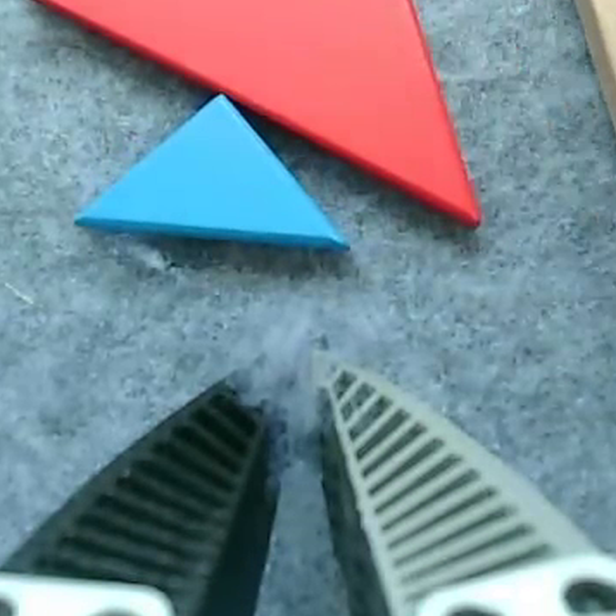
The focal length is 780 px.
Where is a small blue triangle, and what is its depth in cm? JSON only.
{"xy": [213, 185], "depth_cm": 13.1}
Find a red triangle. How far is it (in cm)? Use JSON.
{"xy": [282, 14], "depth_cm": 13.4}
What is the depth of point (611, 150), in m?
0.135
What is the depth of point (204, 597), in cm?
8.1
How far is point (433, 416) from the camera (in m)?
0.107
